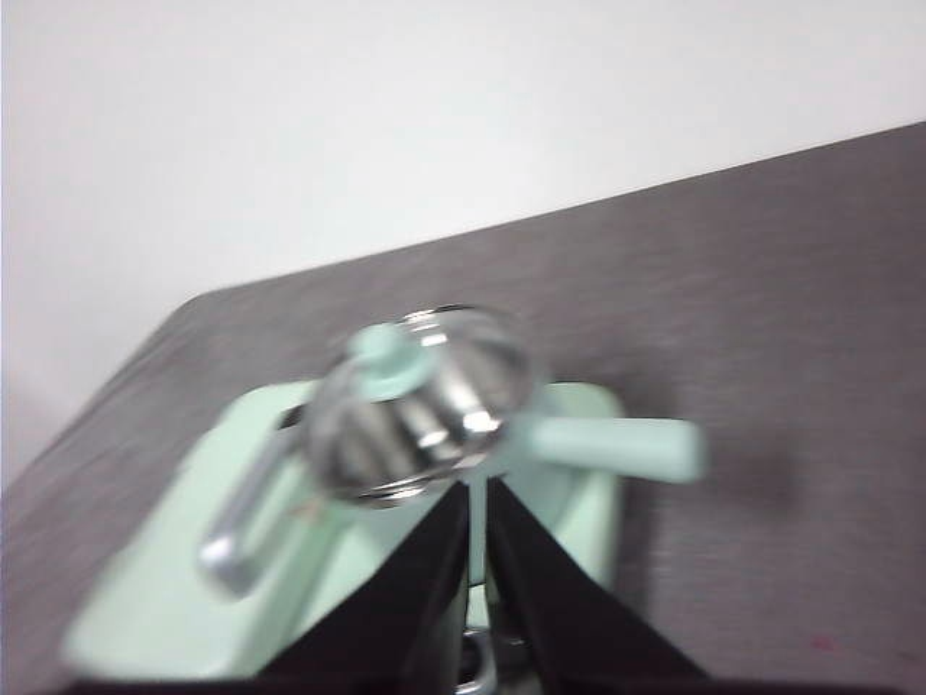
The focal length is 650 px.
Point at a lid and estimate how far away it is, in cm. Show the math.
Location: (415, 401)
Endpoints: (306, 452), (521, 348)
Size in pixels = √((521 − 306)² + (452 − 348)²) = 239 px
True size ≈ 14.5 cm
Depth = focal length × true size / size in pixels = 650 × 14.5 / 239 = 39.4 cm
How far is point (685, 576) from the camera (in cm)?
38.9
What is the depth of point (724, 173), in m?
0.71
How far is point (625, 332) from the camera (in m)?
0.58
